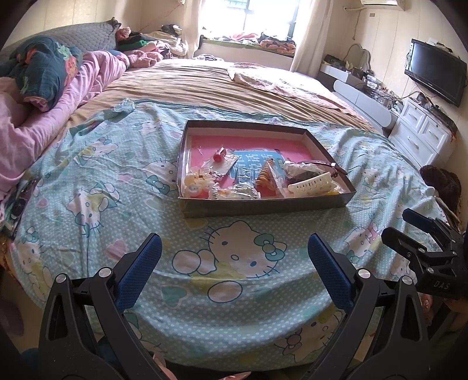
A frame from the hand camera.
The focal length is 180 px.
the stiff white hair clip grasp width (centimetres): 2.9
Distance (the shallow box at (263,205), the bed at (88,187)) (centimetres): 29.1
the bed depth from viewpoint (centimetres): 23.5
